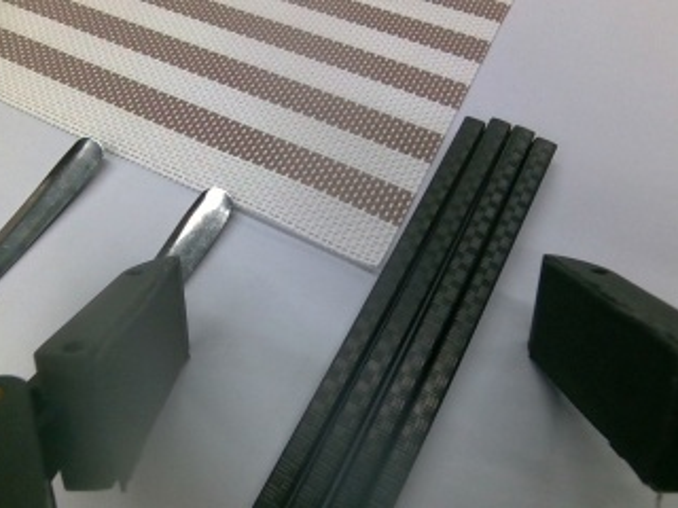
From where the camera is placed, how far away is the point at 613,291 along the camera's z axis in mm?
73

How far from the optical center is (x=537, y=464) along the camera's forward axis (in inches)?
3.62

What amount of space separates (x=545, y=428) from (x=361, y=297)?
0.05 metres

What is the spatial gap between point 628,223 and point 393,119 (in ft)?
0.22

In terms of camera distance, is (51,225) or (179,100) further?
(179,100)

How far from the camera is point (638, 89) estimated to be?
14.3cm

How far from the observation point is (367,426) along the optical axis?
90 mm

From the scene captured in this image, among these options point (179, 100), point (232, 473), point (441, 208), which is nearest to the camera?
point (232, 473)

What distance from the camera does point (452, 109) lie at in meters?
0.14

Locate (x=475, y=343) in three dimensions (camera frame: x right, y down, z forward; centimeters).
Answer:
(3.0, 2.0, 10.3)

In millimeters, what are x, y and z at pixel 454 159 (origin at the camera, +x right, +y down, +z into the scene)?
(30, -25, 122)

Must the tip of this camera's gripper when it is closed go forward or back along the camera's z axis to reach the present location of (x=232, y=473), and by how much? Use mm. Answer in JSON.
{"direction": "back", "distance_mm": 24}

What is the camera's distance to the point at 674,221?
0.12 metres

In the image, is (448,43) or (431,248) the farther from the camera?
(448,43)

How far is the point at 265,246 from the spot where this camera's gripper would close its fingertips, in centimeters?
2.3

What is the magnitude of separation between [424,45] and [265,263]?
9.3cm

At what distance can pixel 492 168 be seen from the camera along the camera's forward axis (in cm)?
12.1

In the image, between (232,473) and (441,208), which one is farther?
(441,208)

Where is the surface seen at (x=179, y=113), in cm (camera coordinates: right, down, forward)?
(-4.8, -4.2, 13.4)

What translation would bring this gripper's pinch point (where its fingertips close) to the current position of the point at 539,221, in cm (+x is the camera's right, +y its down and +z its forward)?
(4.7, -1.5, 0.7)

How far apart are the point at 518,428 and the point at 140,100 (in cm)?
13.3

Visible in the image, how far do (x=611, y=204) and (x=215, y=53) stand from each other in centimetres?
12.5

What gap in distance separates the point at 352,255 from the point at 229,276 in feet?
0.10

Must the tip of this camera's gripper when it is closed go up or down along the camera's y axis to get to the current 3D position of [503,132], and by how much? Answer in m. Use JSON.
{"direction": "up", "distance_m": 0.039}

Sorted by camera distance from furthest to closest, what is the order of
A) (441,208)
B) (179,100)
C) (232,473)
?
(179,100), (441,208), (232,473)

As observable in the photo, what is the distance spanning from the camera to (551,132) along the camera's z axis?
5.28 inches

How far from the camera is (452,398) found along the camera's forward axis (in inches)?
3.83
